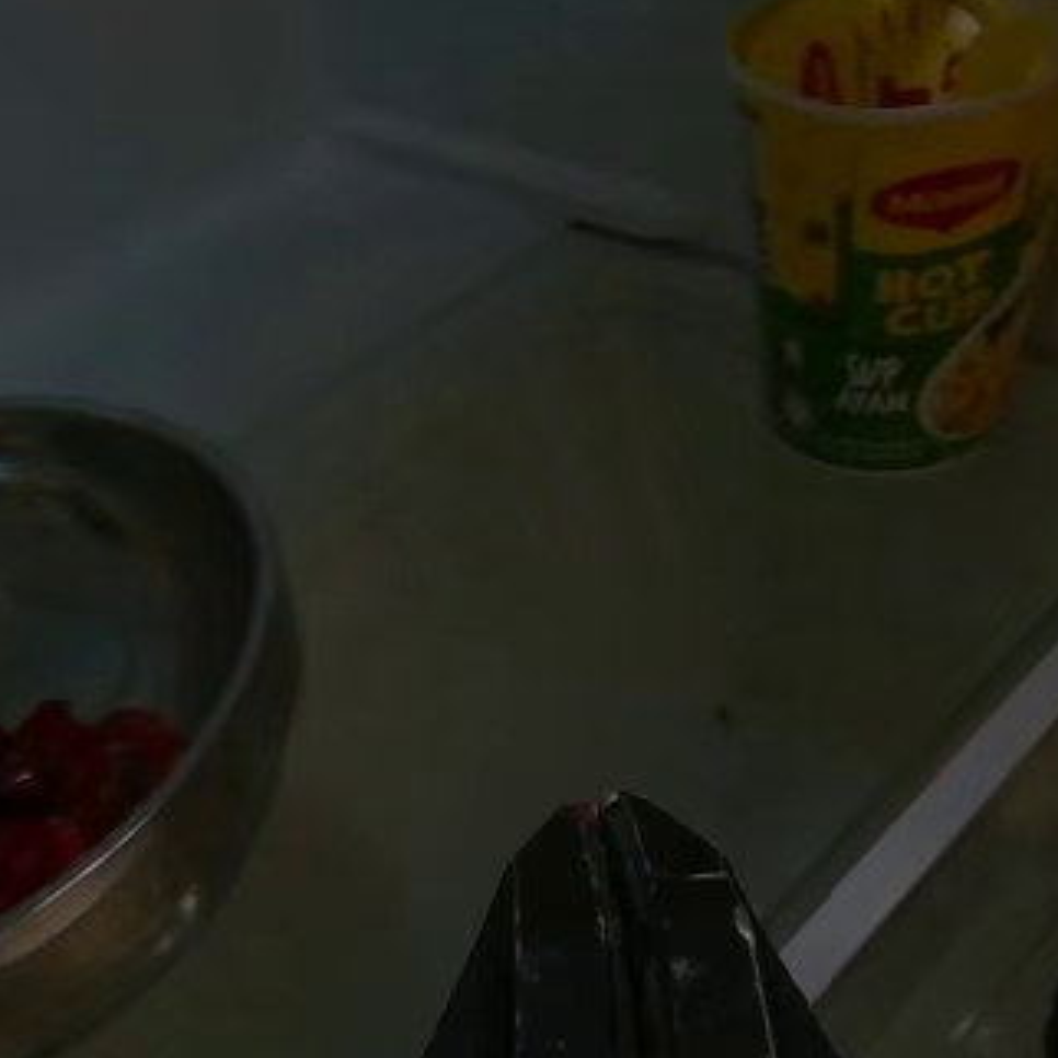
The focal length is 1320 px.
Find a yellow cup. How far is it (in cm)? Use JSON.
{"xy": [862, 284], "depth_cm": 31.1}
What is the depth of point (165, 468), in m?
0.283
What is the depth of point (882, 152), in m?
0.284
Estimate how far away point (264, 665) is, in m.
0.242
